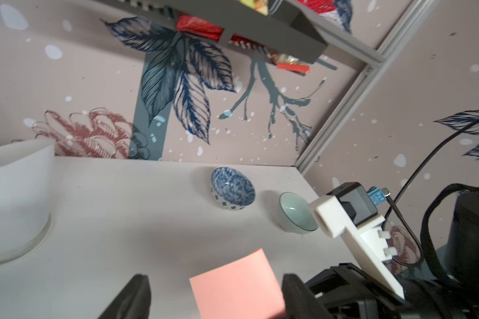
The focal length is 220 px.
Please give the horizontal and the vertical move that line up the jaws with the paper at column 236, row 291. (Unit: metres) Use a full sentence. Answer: Getting the TCP in line with the paper takes 0.017 m right and 0.110 m down.
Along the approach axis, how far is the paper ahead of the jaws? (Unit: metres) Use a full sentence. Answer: The approach-axis offset between the TCP and the paper is 0.070 m.
